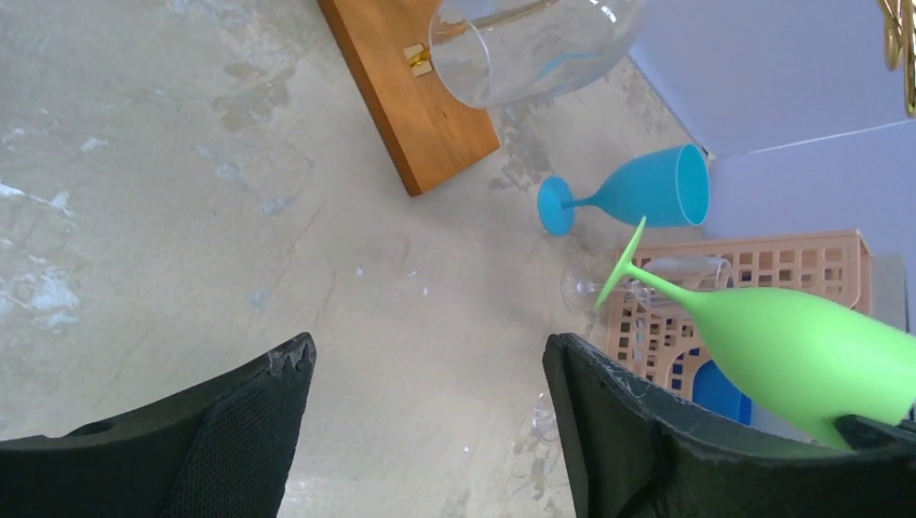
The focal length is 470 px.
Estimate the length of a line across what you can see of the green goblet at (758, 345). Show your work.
Actual size ≈ 6.7 cm
Edges: (739, 389), (783, 289)
Apparent size = √((783 − 739)² + (389 − 289)²) = 109 px
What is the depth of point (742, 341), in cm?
27.7
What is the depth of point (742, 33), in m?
0.680
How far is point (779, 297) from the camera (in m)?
0.281
